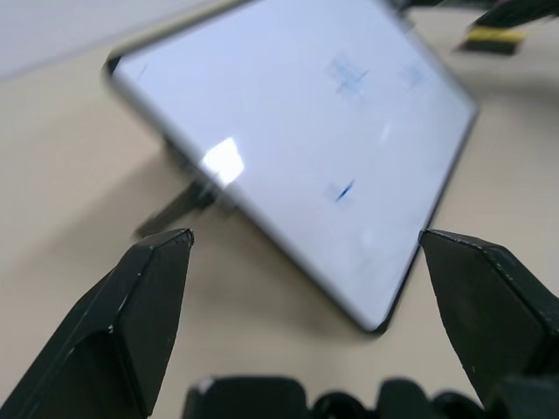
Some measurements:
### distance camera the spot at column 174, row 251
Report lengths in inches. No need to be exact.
Approximately 3 in.

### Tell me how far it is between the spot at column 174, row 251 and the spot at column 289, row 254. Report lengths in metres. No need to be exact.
Approximately 0.10 m.

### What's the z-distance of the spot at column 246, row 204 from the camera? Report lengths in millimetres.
Approximately 172 mm.

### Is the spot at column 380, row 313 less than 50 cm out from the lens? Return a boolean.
True

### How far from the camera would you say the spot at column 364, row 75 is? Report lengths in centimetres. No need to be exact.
Approximately 26 cm.

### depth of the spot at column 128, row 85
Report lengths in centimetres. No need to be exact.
Approximately 16 cm.

